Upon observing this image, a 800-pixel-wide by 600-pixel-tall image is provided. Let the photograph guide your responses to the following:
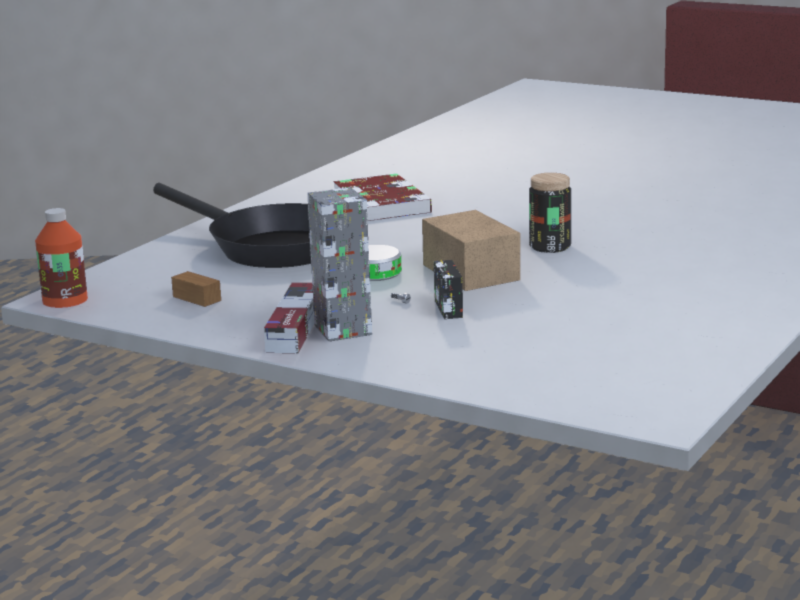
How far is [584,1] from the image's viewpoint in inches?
210.17

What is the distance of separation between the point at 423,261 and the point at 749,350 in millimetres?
595

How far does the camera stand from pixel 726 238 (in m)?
2.610

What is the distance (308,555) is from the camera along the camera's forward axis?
11.524 feet

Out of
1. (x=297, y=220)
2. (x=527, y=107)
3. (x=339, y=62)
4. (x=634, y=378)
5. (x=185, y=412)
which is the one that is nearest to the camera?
(x=634, y=378)

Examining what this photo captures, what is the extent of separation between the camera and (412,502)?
373.6 cm

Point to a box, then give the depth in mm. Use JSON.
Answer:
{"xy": [448, 289], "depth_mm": 2282}

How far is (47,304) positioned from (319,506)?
1.456 meters

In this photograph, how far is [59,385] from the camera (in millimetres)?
4481

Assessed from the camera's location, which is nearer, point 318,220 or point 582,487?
point 318,220

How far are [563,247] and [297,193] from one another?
1.995 ft

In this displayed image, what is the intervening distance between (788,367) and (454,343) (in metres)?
2.122

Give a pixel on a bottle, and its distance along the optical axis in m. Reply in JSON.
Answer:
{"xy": [60, 262], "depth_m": 2.373}

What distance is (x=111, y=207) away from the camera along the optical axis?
18.140 ft

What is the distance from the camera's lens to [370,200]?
279.5 centimetres

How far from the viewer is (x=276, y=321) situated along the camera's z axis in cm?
220.2

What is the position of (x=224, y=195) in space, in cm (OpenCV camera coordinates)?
(-61.8, -36.8, 552.8)

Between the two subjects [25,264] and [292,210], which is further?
[25,264]

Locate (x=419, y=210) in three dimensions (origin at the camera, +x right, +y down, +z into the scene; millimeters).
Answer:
(35, -159, 2796)
